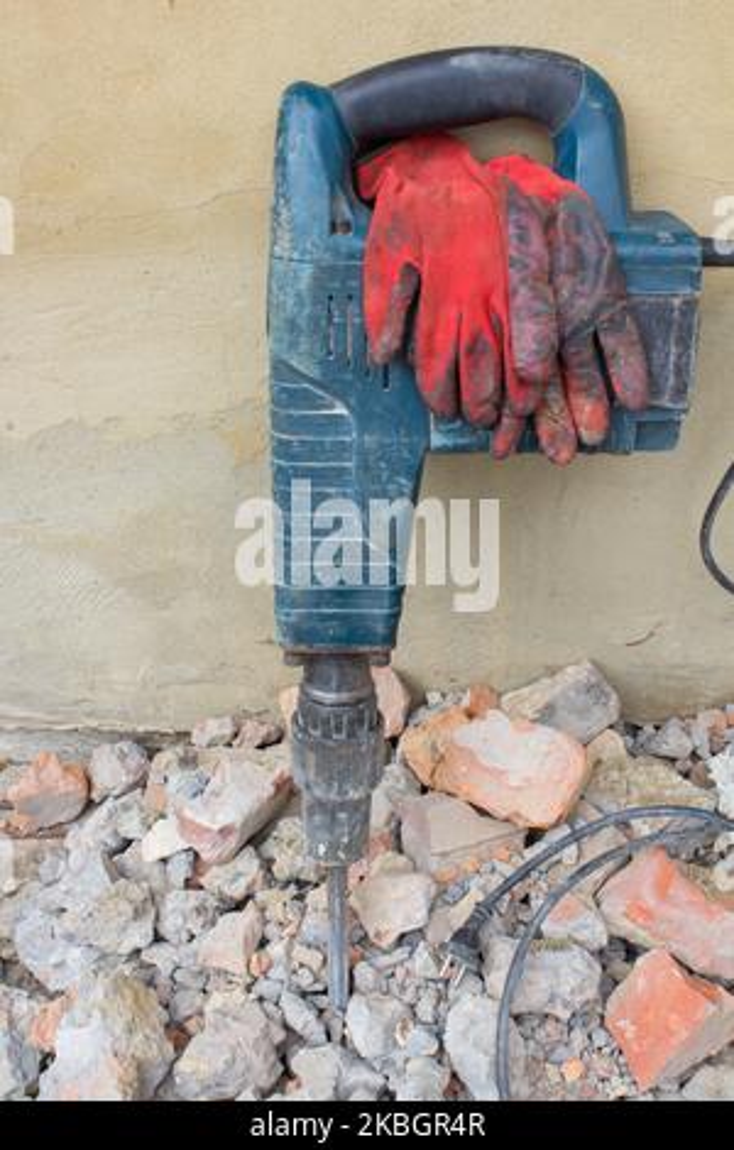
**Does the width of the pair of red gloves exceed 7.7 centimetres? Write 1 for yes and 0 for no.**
1

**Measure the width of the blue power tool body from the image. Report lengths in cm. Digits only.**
28

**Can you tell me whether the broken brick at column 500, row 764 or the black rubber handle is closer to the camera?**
black rubber handle

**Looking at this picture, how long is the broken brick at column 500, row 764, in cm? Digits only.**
15

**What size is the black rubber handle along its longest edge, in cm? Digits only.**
17

